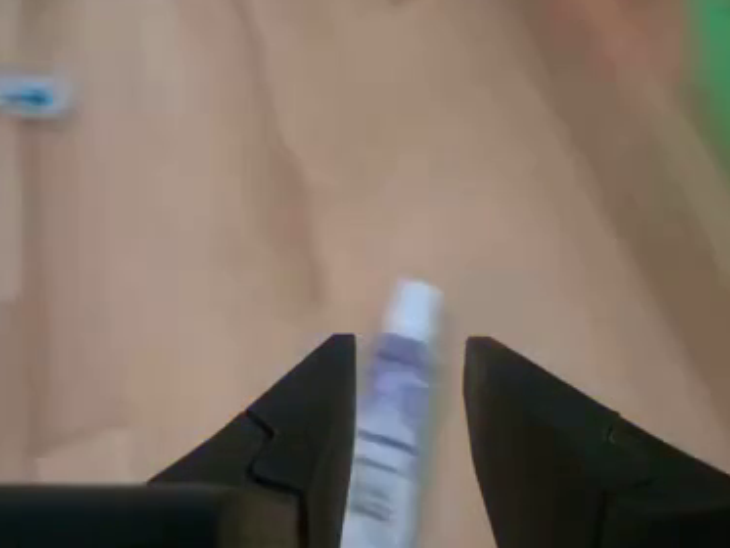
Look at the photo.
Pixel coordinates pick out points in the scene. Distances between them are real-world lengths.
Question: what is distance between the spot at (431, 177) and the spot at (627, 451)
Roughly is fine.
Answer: It's about 20 centimetres.

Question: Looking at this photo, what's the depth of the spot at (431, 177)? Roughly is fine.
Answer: About 26 centimetres from the camera.

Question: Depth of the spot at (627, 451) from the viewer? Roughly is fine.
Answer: Looks like 7 centimetres.

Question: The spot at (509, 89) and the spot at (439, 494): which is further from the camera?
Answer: My answer is the spot at (509, 89).

